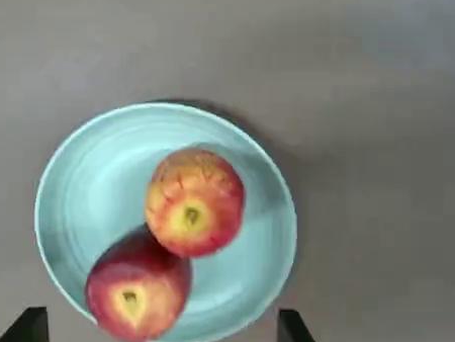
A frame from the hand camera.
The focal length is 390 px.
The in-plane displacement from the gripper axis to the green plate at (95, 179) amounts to 6.5 centimeters left and 3.7 centimeters up.
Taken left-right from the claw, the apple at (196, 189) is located 1.3 centimeters right.
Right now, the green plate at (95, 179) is 17.5 centimeters from the gripper tips.
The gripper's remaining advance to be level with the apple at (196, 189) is 9.4 centimeters.
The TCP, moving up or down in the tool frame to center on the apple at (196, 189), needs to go 3.8 centimeters up.
